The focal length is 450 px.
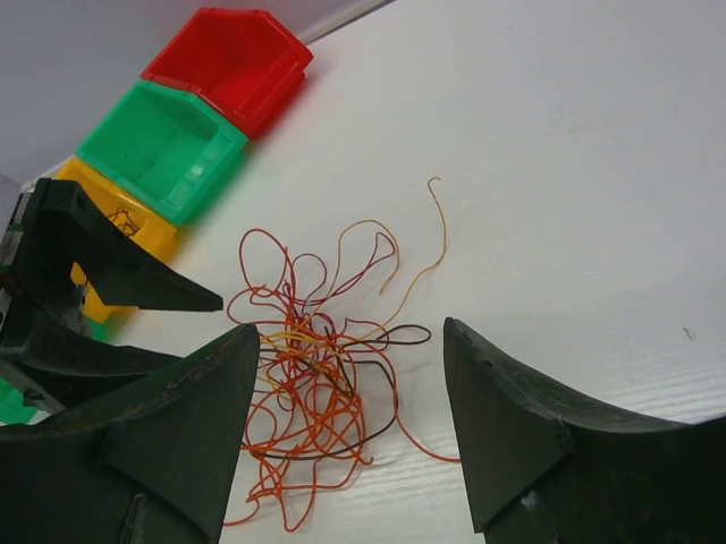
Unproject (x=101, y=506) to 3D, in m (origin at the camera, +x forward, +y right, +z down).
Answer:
(0.063, -0.037, 0.033)

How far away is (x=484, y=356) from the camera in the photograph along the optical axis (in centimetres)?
10.9

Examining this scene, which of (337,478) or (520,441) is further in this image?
(337,478)

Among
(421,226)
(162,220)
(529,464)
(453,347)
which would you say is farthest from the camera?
(162,220)

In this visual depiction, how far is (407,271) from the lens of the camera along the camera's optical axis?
34.6 centimetres

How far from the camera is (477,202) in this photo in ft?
1.14

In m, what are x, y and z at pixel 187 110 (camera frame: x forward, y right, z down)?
(0.485, -0.194, -0.180)

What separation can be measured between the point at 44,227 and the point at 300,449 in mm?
207

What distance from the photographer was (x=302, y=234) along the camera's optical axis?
0.41 metres

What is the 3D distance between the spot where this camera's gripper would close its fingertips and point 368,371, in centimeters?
18.1

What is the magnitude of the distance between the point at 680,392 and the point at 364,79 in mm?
400

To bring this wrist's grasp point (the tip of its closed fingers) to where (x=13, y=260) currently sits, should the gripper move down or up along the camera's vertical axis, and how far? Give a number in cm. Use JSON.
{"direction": "up", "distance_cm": 2.6}

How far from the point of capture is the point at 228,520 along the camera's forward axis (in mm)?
315

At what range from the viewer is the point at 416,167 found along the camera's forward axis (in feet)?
1.28

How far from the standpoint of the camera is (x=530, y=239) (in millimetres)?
315

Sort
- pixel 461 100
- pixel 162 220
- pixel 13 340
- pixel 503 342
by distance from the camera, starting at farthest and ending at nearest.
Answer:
pixel 162 220 → pixel 461 100 → pixel 503 342 → pixel 13 340

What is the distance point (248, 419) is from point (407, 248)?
0.18 m

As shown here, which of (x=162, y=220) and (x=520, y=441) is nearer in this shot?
(x=520, y=441)

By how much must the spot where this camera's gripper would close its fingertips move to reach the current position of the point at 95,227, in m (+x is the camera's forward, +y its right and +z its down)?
(0.085, -0.137, -0.045)

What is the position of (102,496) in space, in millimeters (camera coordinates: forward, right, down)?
(62, -37, 31)

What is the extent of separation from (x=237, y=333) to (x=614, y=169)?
294 mm

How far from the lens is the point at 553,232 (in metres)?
0.31

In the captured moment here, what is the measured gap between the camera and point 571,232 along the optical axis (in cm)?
30.5

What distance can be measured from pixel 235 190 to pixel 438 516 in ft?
1.22

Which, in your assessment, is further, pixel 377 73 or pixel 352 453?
pixel 377 73

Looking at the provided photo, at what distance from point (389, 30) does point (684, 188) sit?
0.35 m

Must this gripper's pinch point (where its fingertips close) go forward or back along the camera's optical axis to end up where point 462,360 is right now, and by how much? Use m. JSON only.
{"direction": "back", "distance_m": 0.027}
